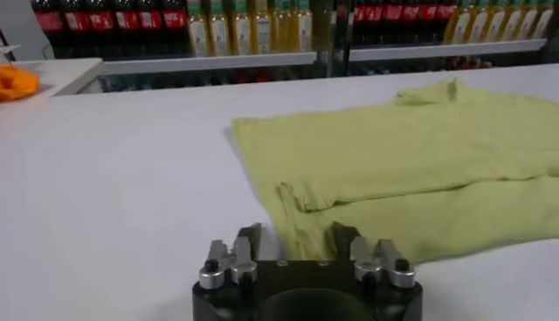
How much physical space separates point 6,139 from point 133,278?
1.035 feet

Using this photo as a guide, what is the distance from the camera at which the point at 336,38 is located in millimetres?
924

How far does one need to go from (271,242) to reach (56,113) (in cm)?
40.7

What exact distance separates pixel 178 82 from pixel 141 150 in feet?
3.052

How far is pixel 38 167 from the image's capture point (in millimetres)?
313

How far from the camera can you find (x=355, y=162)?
314 mm

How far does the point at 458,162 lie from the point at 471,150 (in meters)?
0.039

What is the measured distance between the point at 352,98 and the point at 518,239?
0.315m

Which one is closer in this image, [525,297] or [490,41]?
[525,297]

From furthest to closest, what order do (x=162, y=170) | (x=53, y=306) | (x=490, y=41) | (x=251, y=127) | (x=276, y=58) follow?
(x=490, y=41), (x=276, y=58), (x=251, y=127), (x=162, y=170), (x=53, y=306)

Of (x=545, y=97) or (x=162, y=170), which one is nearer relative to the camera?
(x=162, y=170)

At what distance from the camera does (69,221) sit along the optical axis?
245 mm

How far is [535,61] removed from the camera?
4.096 ft

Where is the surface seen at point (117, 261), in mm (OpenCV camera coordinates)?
(-121, 72, 212)

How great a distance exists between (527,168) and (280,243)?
0.269m

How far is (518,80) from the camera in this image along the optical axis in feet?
1.833

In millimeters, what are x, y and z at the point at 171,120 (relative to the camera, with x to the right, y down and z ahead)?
(-153, -62, 406)

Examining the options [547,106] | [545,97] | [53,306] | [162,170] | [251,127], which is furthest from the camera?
[545,97]

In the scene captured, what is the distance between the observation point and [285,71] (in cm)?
120.8

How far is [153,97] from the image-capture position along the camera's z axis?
479mm

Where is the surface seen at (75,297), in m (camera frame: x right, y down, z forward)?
(-0.135, 0.088, 0.189)

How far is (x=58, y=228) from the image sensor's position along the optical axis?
0.239m

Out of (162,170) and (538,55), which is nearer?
(162,170)
